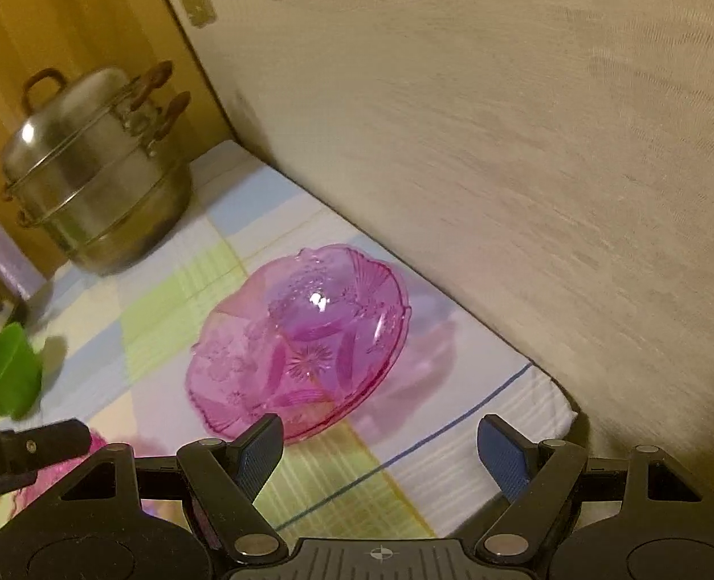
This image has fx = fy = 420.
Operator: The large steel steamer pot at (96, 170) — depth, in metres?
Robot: 0.492 m.
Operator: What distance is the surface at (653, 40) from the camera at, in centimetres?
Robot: 8.3 cm.
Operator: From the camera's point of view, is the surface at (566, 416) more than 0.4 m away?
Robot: No.
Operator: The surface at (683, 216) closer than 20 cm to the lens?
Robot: Yes.
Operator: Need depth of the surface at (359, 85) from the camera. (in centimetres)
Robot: 25.9 cm.
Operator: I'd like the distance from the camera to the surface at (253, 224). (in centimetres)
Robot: 52.4 cm.
